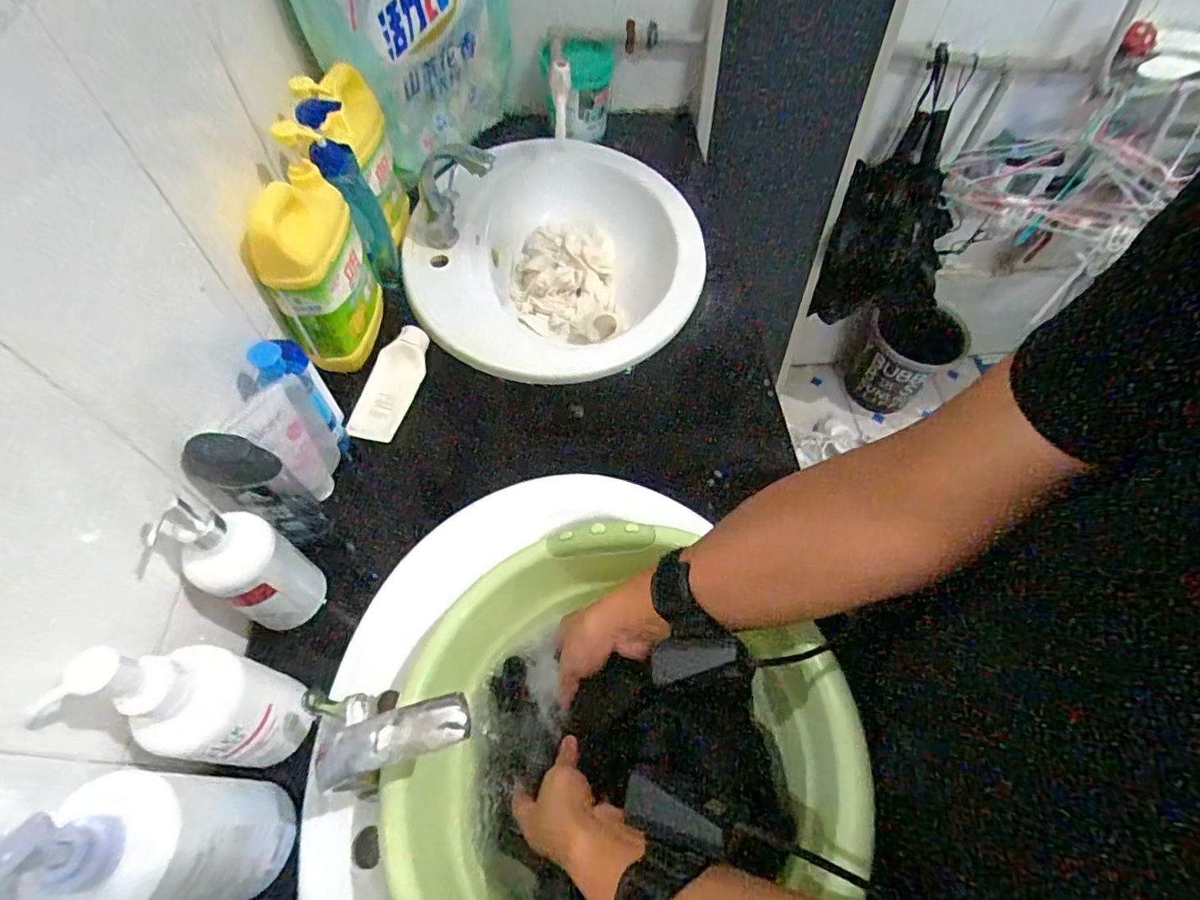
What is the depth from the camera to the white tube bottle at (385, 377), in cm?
70.1
